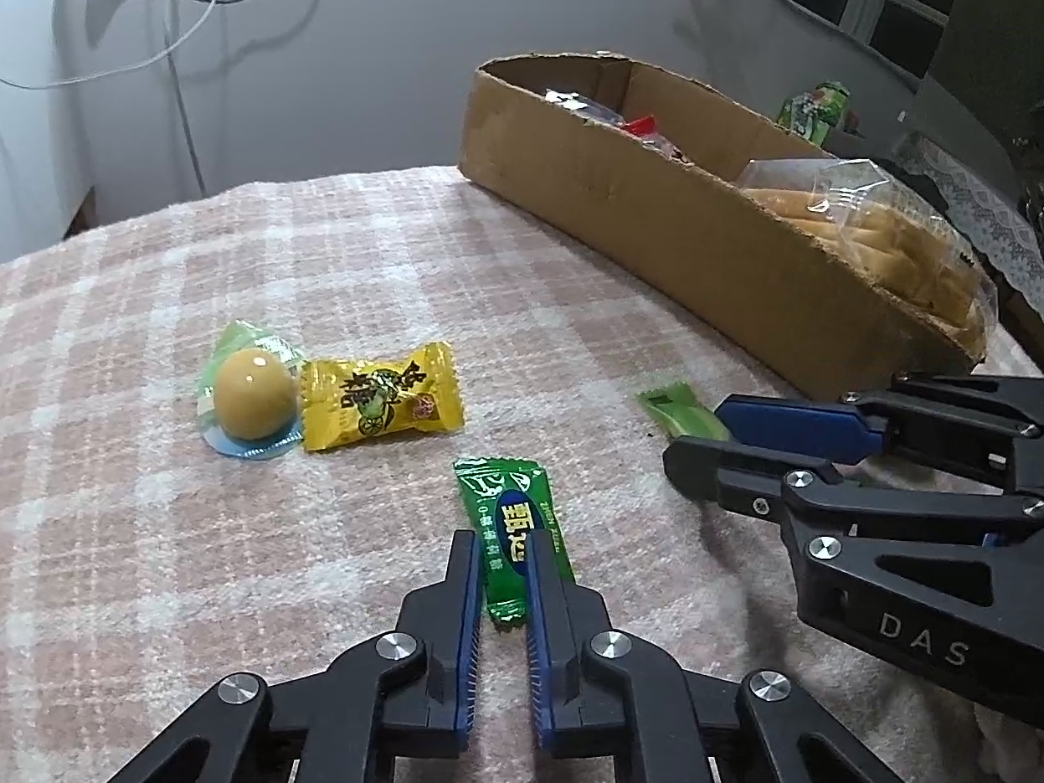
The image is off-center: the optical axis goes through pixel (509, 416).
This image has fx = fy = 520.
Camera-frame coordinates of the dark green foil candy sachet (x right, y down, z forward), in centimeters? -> (0.3, 3.0, 12.3)
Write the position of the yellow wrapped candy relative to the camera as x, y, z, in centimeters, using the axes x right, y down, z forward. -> (-3.3, -0.5, 14.0)
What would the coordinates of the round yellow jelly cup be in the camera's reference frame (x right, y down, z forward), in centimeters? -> (-6.9, -0.6, 13.0)
